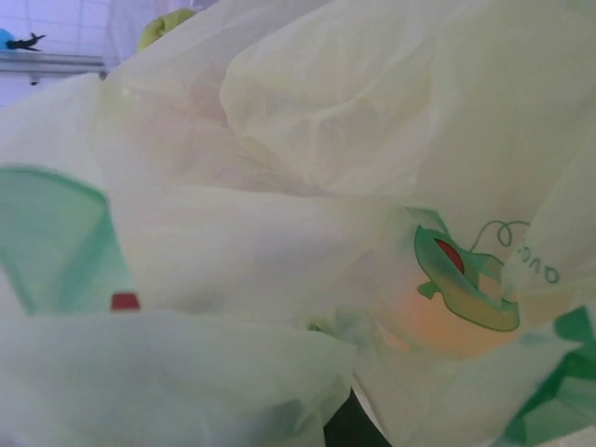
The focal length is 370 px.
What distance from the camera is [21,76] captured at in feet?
2.37

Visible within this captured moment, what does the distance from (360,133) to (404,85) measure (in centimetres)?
3.5

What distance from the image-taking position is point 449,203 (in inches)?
7.02

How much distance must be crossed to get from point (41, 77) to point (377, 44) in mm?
822

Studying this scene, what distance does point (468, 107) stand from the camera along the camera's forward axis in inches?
6.29

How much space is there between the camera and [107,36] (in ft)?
2.24

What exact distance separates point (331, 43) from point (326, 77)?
0.060 ft

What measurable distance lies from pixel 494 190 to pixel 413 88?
0.208ft

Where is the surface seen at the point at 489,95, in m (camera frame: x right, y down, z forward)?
(0.080, -0.055, 0.155)

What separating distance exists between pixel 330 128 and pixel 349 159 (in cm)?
2.1

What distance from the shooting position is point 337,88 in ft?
0.67

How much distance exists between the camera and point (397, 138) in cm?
19.5

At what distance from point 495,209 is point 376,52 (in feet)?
0.33

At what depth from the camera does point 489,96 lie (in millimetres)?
155

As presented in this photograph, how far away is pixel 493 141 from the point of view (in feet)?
0.52

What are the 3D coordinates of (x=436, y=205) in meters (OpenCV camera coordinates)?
(0.068, -0.009, 0.182)

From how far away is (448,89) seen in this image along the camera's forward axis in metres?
0.16

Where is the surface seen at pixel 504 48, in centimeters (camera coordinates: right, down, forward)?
(8.2, -7.1, 14.6)
